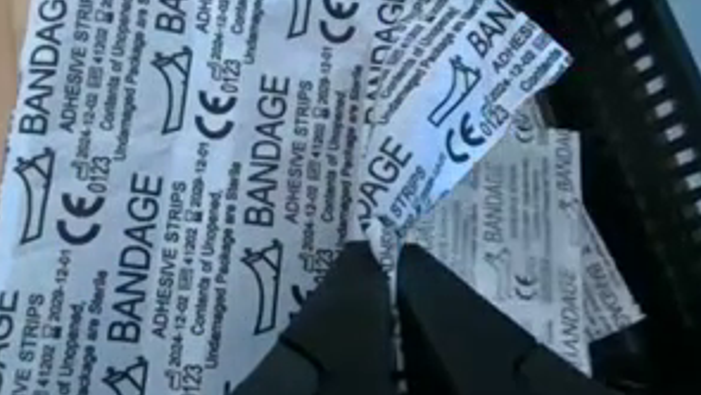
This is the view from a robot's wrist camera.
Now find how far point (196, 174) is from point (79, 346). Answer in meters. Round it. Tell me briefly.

That's roughly 0.03 m.

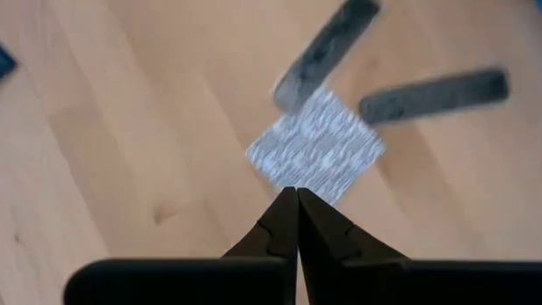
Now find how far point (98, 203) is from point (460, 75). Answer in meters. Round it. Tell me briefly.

That's roughly 0.33 m.

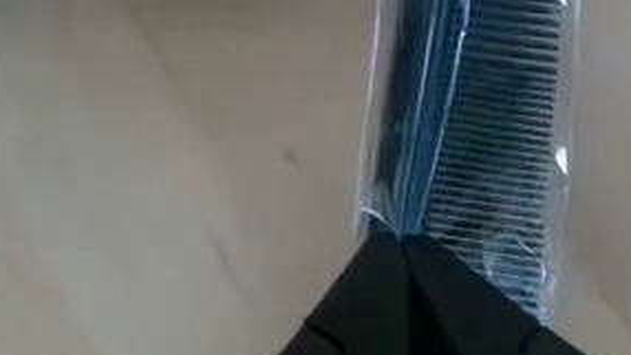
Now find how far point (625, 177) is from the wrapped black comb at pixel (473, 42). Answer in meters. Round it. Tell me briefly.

That's roughly 0.04 m.

